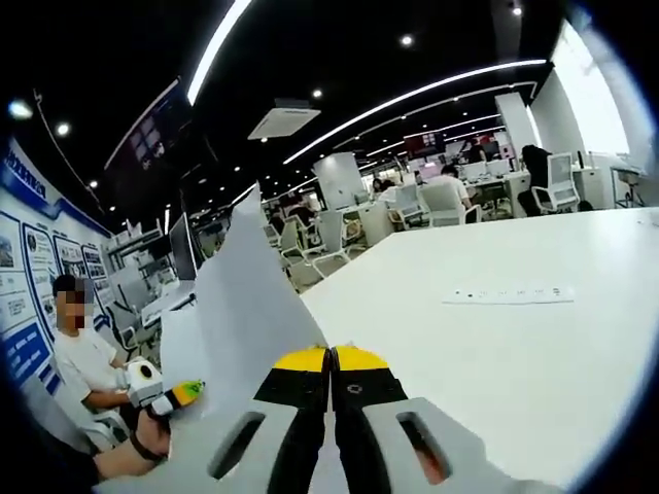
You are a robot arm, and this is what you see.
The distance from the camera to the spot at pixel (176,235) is 68.5 cm.
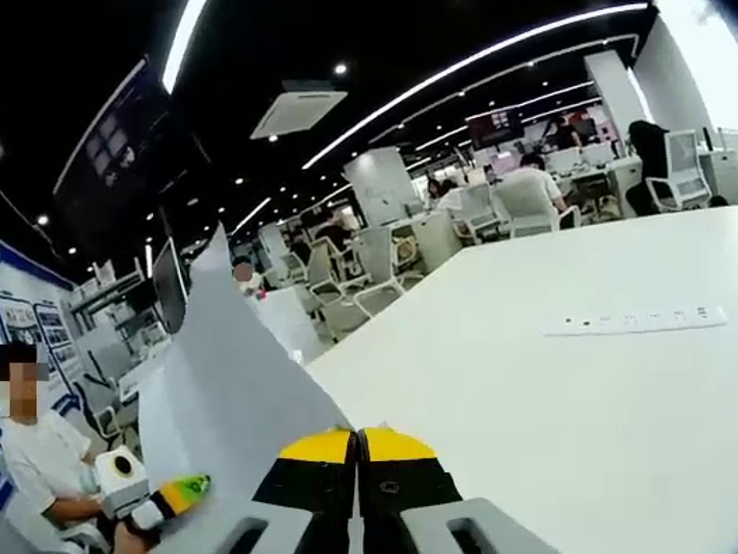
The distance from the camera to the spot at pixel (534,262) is 65.5 cm.
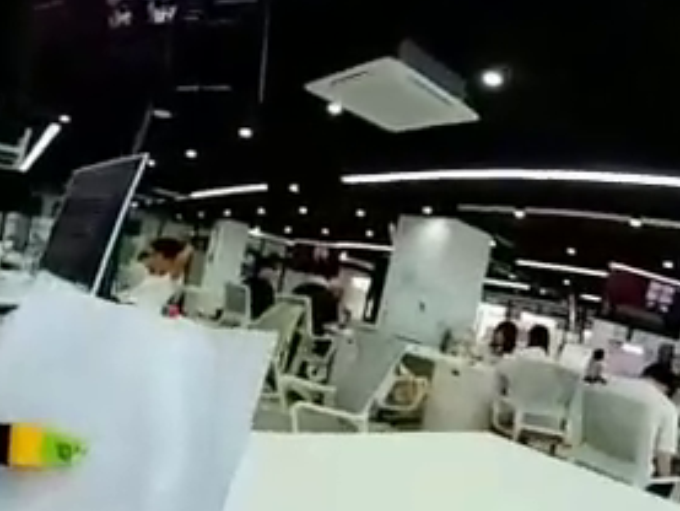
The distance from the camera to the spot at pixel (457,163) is 490.6 cm.
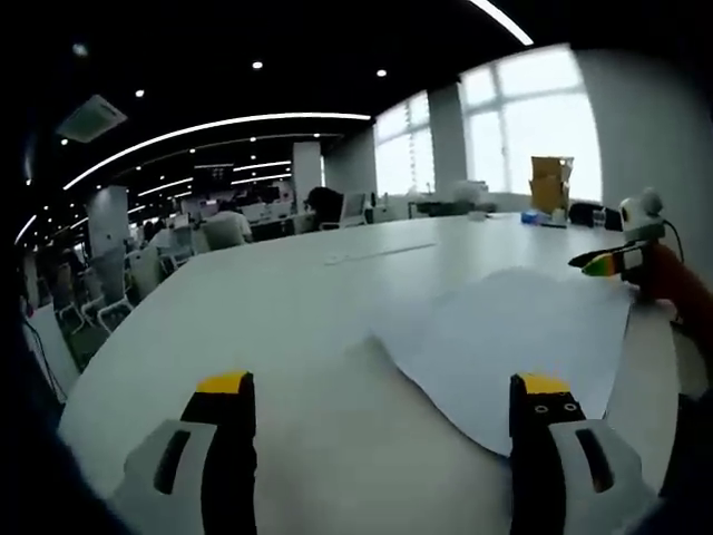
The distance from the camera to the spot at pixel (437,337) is 20.7 cm.
